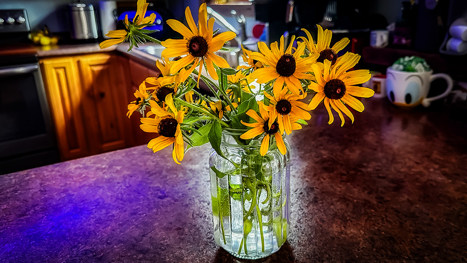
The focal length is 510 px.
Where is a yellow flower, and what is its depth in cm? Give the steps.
Location: (196, 44)
Endpoints: (185, 11), (215, 79)
Apparent size = √((215 − 185)² + (79 − 11)²) = 74 px
True size ≈ 9.5 cm
Distance from the camera = focal length × true size ÷ apparent size = 510 × 9.5 ÷ 74 = 65.5 cm
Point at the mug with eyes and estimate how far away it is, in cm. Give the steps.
Location: (413, 87)
Endpoints: (386, 87), (452, 87)
Apparent size = 452 − 386 = 66 px
True size ≈ 14.2 cm
Distance from the camera = focal length × true size ÷ apparent size = 510 × 14.2 ÷ 66 = 109.7 cm
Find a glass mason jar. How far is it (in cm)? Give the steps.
Location: (249, 197)
Endpoints: (241, 133), (254, 259)
Apparent size = √((254 − 241)² + (259 − 133)²) = 127 px
True size ≈ 17.7 cm
Distance from the camera = focal length × true size ÷ apparent size = 510 × 17.7 ÷ 127 = 71.1 cm
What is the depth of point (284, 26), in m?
1.514
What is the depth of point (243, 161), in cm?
69.8
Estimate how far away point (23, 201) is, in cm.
82.4
